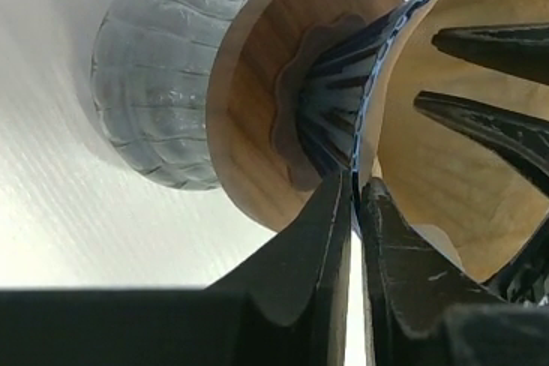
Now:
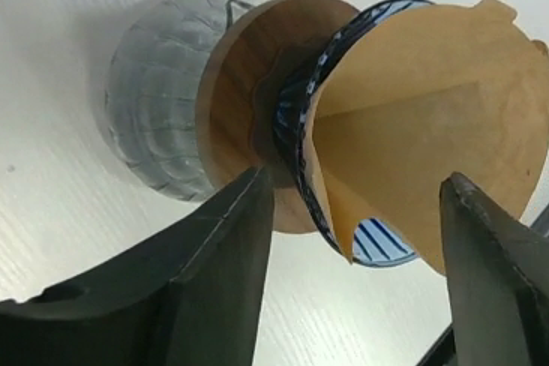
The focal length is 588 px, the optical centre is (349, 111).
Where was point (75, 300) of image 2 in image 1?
on the gripper
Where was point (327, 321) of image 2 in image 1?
hidden
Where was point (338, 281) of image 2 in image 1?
hidden
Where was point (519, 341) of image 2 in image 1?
on the gripper
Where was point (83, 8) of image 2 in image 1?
out of view
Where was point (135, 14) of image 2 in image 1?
out of view
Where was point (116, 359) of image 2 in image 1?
on the gripper
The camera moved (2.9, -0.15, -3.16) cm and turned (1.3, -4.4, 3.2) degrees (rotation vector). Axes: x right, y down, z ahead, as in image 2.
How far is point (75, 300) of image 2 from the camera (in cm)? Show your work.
In image 1: it moves with the camera, so can't triangulate
Depth ≈ 6.9 cm
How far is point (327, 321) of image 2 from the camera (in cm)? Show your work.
In image 1: hidden, so can't triangulate
Depth ≈ 40.7 cm
